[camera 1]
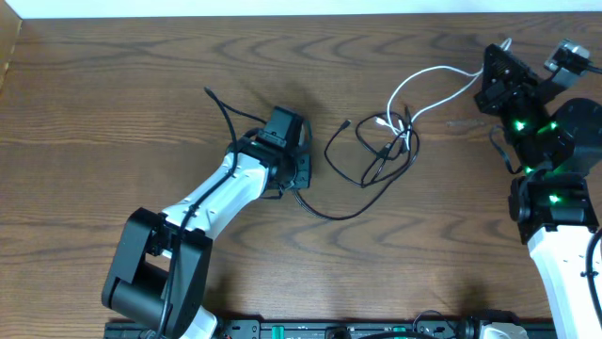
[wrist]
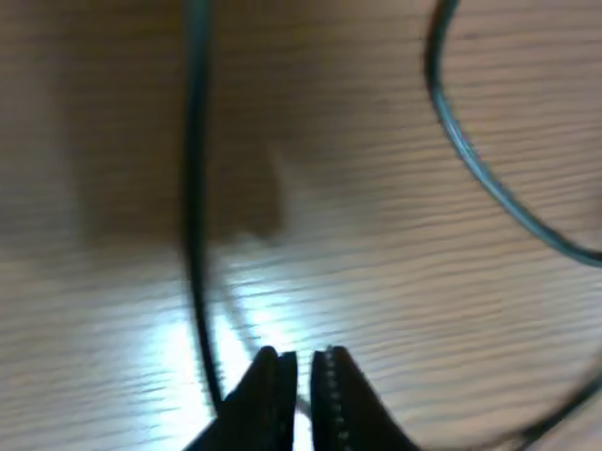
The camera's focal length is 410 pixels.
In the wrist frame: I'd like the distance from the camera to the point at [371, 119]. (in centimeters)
12.8 cm
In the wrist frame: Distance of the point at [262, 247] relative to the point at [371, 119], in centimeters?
5.3 cm
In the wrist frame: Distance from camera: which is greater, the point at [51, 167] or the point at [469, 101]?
The point at [469, 101]
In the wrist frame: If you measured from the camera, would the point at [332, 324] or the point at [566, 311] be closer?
The point at [332, 324]
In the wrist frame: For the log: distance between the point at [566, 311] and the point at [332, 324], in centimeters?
10.0 cm
